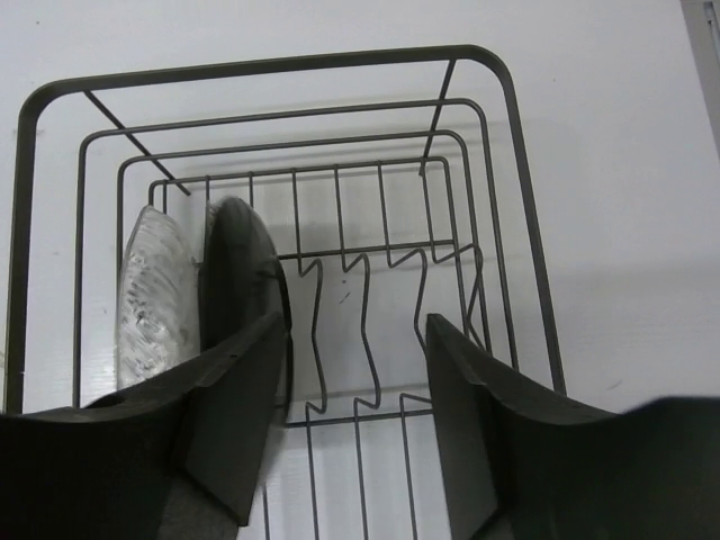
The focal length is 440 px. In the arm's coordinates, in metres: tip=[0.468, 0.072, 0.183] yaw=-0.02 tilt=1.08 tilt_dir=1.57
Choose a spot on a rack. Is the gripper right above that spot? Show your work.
Rack: pixel (281, 64)
Spot straight below the gripper: (369, 342)
Error right in the image ~ -0.041 m
Error up in the image ~ 0.132 m
Image right, in the arm's axes = (cos(yaw), sin(yaw)) = (cos(-0.02), sin(-0.02)) = (1.000, -0.020)
Image up, in the arm's axes = (-sin(yaw), cos(yaw)) = (0.020, 1.000)
Move = error right * image right + error up * image up = -0.041 * (1.000, -0.020) + 0.132 * (0.020, 1.000) = (-0.038, 0.133) m
Target = tip + move = (0.468, 0.072) + (-0.038, 0.133) = (0.430, 0.205) m
Length of the move = sqrt((-0.038)**2 + 0.133**2) = 0.138 m
Lined up (within 0.02 m)? 0.138 >= 0.02, so no
